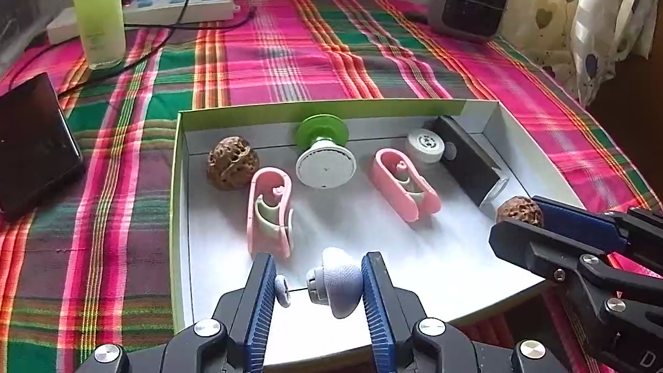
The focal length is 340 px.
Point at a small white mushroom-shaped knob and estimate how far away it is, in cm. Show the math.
Pixel: (338, 287)
Opposite edges: (321, 305), (353, 259)
Size in pixels = √((353 − 321)² + (305 − 259)²) = 56 px
True size ≈ 1.9 cm
Depth = focal length × true size / size in pixels = 340 × 1.9 / 56 = 11.5 cm
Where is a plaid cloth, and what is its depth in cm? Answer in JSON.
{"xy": [43, 298], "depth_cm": 12.8}
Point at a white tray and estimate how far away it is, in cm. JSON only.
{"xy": [510, 127], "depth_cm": 23.5}
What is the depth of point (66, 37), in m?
0.317
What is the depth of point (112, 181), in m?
0.188
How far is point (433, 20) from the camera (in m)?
0.417
